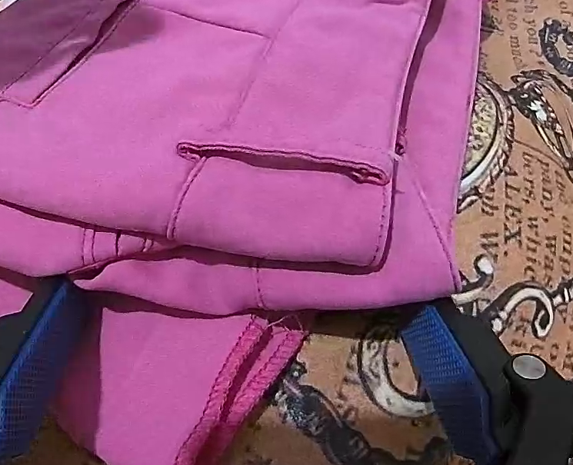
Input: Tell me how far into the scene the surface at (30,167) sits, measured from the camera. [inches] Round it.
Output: I'd estimate 4 in.
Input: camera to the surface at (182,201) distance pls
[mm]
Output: Somewhere near 98 mm.
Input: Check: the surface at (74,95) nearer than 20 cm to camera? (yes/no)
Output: yes
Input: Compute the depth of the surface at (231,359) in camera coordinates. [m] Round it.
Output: Depth: 0.10 m.
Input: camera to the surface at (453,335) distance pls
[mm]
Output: 88 mm.
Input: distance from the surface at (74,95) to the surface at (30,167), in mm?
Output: I'd say 29 mm.
